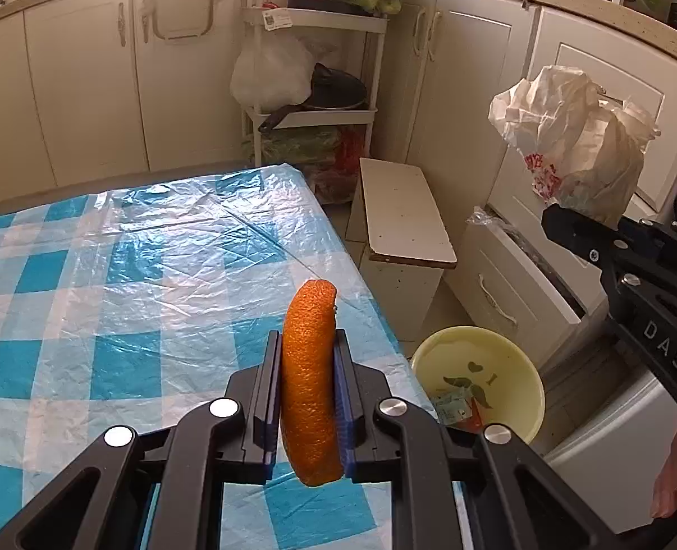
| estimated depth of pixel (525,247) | 609 millimeters |
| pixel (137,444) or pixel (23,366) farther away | pixel (23,366) |
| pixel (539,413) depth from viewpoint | 397 millimeters |
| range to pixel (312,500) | 167 millimeters |
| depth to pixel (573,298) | 519 millimeters |
